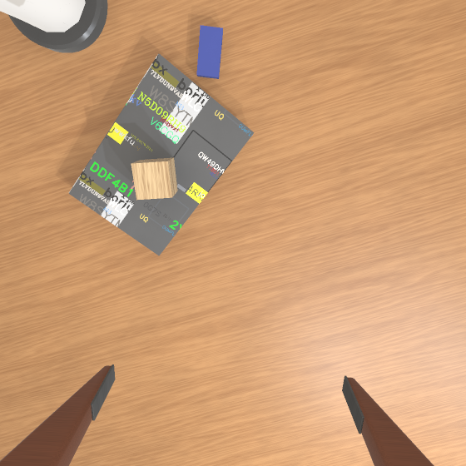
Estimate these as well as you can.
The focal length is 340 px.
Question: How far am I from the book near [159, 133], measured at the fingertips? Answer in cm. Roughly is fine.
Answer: 27 centimetres

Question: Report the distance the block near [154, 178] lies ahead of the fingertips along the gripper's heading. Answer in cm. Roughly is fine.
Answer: 20 centimetres

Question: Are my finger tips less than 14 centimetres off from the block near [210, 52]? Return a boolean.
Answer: false

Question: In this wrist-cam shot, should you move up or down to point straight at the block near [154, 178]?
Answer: up

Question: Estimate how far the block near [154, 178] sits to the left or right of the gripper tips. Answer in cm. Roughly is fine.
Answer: 8 centimetres to the left

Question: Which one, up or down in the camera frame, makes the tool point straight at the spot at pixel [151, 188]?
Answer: up

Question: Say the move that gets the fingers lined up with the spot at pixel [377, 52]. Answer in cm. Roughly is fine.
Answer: 14 centimetres to the right / 17 centimetres up

